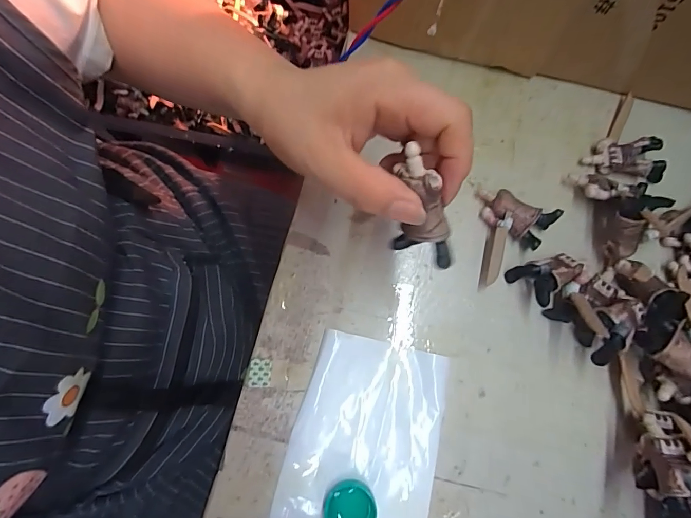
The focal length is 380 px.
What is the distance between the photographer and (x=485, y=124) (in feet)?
1.042

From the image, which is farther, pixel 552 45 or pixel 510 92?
pixel 510 92

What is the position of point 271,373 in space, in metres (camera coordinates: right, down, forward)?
(-0.052, 0.081, 0.272)

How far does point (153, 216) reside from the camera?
36.6cm

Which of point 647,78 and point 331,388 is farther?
point 647,78

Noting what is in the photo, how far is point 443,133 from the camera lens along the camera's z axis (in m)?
0.170

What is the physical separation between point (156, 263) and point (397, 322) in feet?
0.716

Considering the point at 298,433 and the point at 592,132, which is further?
the point at 592,132

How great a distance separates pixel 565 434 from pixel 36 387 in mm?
328

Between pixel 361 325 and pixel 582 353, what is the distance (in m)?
0.162

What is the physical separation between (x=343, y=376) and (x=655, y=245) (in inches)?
10.31

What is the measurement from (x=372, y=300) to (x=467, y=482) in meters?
0.136

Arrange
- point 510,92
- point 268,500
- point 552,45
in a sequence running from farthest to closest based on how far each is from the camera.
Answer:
point 510,92, point 552,45, point 268,500

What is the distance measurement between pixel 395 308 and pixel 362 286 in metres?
0.029

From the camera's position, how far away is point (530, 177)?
30.3 cm

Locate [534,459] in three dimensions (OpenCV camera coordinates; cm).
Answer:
(12.8, 13.6, 25.5)

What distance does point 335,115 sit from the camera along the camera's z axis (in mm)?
179

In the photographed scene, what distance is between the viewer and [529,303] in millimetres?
282

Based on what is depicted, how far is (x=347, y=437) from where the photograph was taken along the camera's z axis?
0.260 meters

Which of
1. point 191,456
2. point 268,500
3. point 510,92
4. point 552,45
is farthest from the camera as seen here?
point 191,456

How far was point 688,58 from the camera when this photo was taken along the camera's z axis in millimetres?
269

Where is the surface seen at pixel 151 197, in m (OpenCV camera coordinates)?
(-0.178, -0.057, 0.353)

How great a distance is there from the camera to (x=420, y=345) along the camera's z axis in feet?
0.900
